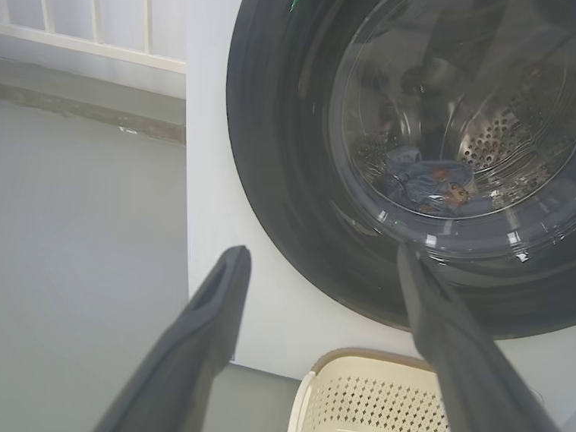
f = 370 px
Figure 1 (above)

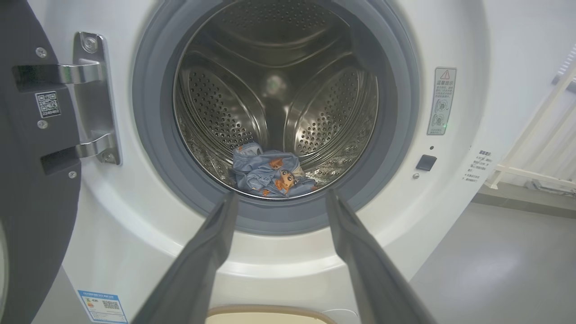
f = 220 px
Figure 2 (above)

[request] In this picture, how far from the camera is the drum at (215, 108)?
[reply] 594 mm
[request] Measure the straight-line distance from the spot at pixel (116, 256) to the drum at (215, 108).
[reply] 416 mm
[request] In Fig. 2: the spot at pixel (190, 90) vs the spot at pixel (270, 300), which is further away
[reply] the spot at pixel (190, 90)
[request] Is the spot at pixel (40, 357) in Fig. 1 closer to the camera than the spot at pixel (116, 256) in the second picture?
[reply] no
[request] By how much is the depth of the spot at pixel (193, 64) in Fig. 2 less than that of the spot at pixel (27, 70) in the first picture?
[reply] 933 mm
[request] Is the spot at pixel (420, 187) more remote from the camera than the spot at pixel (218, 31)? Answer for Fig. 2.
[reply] no
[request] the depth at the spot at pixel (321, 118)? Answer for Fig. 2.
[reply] 612 mm
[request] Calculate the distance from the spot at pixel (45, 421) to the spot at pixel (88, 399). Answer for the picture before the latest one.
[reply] 54 mm
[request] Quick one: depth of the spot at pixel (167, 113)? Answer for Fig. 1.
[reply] 1339 mm
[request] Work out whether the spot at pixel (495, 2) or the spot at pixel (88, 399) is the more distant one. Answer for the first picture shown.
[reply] the spot at pixel (88, 399)
